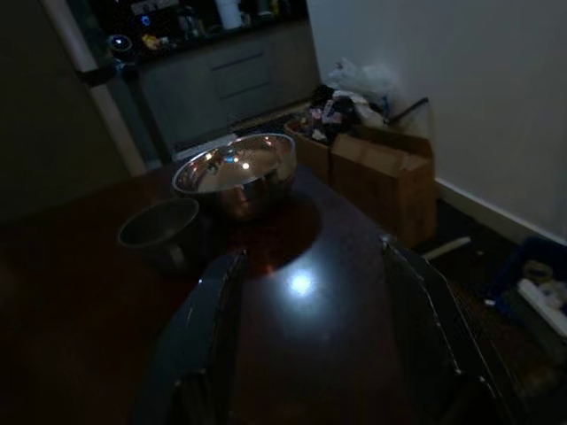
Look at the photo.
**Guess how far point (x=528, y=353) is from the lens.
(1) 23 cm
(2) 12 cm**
(1)

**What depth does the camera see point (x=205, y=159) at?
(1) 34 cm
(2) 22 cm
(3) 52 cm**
(3)

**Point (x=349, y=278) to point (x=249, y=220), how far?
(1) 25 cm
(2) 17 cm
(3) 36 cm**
(2)

